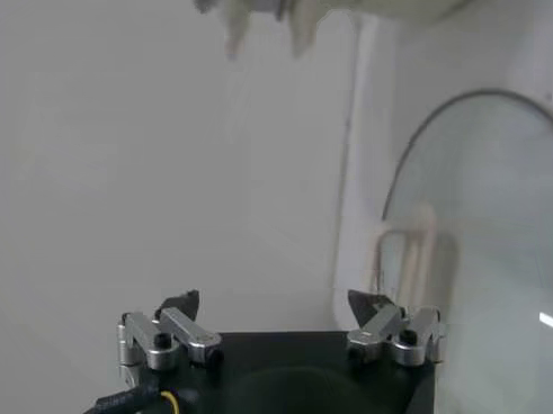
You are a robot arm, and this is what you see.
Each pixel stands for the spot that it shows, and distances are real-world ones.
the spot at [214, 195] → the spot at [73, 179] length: 23.6 cm
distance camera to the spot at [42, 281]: 62.0 cm
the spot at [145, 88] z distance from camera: 58.4 cm
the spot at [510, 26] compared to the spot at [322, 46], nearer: the spot at [510, 26]
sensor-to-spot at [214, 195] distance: 62.3 cm
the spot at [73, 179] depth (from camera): 59.7 cm
